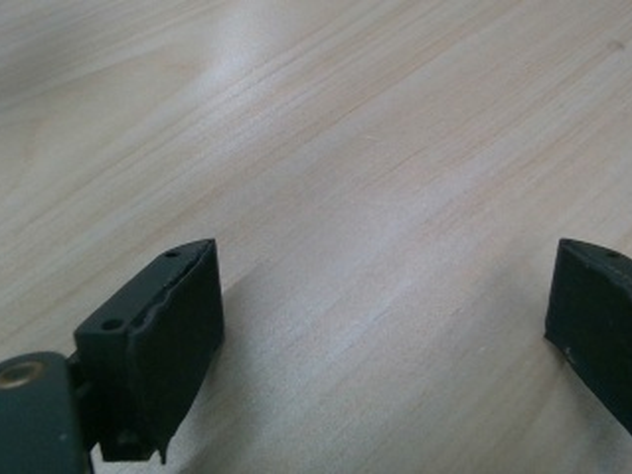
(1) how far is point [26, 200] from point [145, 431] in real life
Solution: About 3.6 inches.
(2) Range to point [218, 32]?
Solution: It's about 6.2 inches away.
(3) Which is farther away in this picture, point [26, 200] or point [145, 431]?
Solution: I'd go with point [26, 200].
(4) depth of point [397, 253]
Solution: Roughly 4.4 inches from the viewpoint.
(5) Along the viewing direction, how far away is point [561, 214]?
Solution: 4.5 inches.
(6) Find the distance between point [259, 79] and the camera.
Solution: Its depth is about 5.7 inches.
